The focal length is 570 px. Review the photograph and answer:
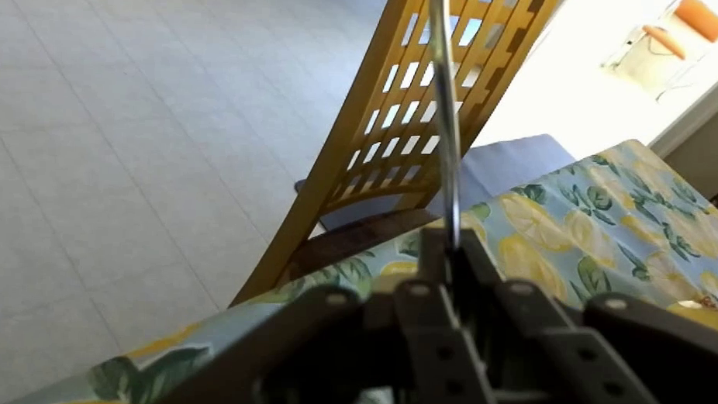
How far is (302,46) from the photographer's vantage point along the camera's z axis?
7.456 feet

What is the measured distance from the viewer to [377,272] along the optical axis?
0.400 metres

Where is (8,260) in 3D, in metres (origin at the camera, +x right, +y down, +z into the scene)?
(-0.662, 0.110, 1.061)

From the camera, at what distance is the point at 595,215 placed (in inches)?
25.76

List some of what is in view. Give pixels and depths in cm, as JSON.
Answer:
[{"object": "wooden chair", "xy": [405, 121], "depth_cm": 85.5}]

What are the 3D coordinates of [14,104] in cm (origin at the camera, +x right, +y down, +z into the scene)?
(-81.4, -23.1, 132.5)

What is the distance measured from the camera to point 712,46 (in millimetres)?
4206

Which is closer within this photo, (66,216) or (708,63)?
(66,216)

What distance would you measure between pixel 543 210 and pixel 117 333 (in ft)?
2.767

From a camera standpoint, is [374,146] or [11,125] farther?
[11,125]

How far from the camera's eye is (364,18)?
110.33 inches

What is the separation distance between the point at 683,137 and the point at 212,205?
2.226 m

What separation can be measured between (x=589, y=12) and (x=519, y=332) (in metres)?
3.599

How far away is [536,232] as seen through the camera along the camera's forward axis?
558 millimetres

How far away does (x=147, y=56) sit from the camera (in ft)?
5.627

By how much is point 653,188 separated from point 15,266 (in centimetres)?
110.2

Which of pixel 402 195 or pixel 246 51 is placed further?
pixel 246 51

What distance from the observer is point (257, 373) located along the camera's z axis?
0.322 ft
